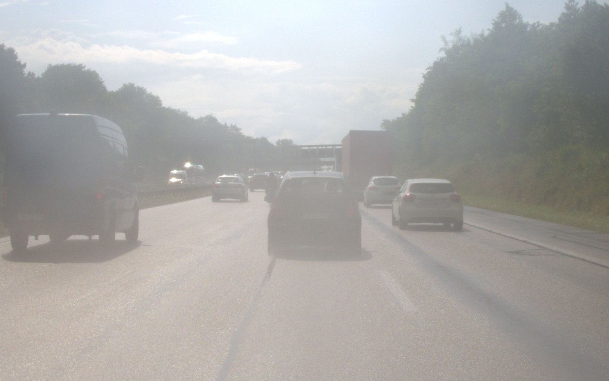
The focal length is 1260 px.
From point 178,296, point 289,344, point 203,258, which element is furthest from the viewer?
point 203,258

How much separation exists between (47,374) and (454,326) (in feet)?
15.5

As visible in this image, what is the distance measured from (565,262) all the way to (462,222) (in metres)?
13.1

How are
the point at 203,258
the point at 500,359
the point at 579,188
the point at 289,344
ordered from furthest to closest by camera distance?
the point at 579,188
the point at 203,258
the point at 289,344
the point at 500,359

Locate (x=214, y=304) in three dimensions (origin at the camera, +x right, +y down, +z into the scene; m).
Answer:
(-1.03, 1.30, 14.45)

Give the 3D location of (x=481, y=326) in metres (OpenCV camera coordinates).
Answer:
(1.75, 1.33, 12.45)

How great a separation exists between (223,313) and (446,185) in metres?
21.1

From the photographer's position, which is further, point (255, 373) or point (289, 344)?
point (289, 344)

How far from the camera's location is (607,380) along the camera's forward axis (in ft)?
30.2

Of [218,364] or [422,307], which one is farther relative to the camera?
[422,307]

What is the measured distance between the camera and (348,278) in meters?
18.2

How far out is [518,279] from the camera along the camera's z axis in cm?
1825

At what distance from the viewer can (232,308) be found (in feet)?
45.8

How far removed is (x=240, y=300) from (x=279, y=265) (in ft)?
17.3

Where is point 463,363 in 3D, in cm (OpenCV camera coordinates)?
(128, 137, 1010)

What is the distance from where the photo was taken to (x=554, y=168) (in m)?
68.5

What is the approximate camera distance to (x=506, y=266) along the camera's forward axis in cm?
2059

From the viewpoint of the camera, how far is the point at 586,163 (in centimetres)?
5901

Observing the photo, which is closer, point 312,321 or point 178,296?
point 312,321

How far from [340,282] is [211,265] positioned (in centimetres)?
330

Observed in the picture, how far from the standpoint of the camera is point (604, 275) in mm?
18794

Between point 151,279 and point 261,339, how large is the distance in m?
6.78

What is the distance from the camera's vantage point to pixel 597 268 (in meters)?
20.3
